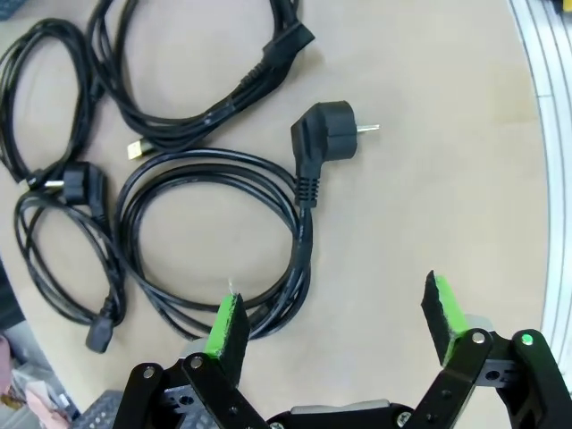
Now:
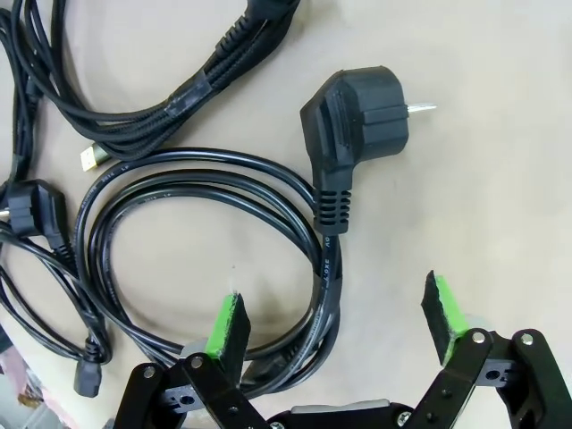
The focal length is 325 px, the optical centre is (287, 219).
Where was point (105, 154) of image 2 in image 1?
[151, 147]
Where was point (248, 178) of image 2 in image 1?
[253, 171]
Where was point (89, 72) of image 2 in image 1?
[143, 86]
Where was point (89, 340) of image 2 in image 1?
[109, 297]
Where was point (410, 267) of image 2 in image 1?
[365, 244]
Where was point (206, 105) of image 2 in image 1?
[230, 119]
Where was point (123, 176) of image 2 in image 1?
[163, 164]
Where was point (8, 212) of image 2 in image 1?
[63, 182]
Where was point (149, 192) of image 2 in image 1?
[181, 177]
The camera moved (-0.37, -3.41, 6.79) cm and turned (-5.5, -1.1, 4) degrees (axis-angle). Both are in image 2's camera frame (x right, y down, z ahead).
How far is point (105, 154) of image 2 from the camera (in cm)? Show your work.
Same point in image 1: (151, 147)
Lens distortion: too large to triangulate
Depth ~ 16.0 cm
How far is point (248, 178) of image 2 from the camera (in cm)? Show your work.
Same point in image 1: (253, 171)
Lens distortion: small
Without the rotation = (253, 171) rotated by (5.5, 1.1, -4) degrees = (254, 141)
Shift in y = 141 - 178 = -37 px
Pixels from centre = 141 - 219 = -78 px
Depth = (focal length * move down - pixels from centre * move ahead) / shift = (325 * (-3.41) - (-78) * 6.79) / (-37) = (-1108.25 - (-529.62)) / (-37) = -578.63 / (-37) = 15.6 cm
